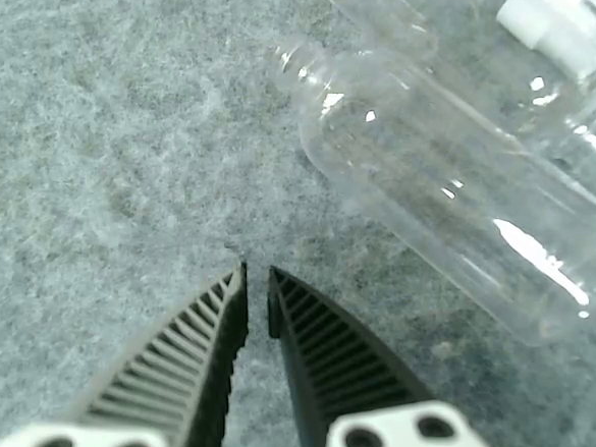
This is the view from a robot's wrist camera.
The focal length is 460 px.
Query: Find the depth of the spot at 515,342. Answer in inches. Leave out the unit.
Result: 5.2
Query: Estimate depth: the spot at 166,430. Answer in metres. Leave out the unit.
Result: 0.078
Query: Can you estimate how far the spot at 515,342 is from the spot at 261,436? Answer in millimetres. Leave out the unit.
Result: 79
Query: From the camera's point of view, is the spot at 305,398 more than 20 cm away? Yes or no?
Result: no
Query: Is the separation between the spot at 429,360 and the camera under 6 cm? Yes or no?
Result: no
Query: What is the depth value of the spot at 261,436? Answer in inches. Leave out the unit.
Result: 5.4
